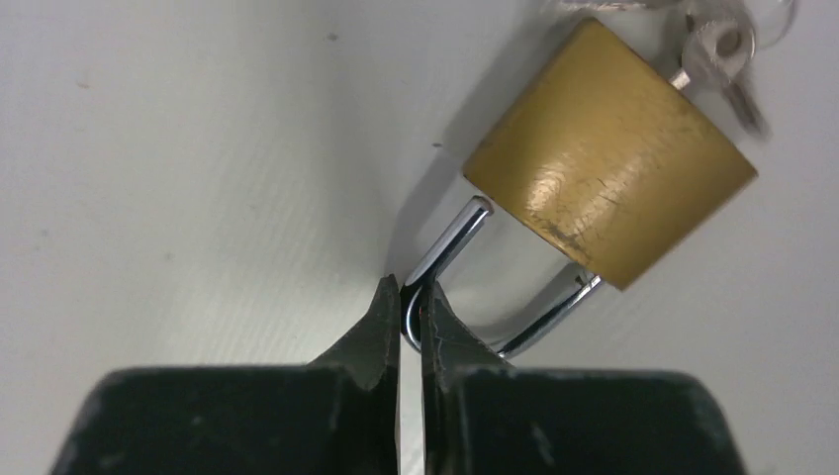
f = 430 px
true width of the brass padlock seen at 604,160	2.4 inches
sensor-to-brass padlock seen at 604,160 distance	4.4 inches
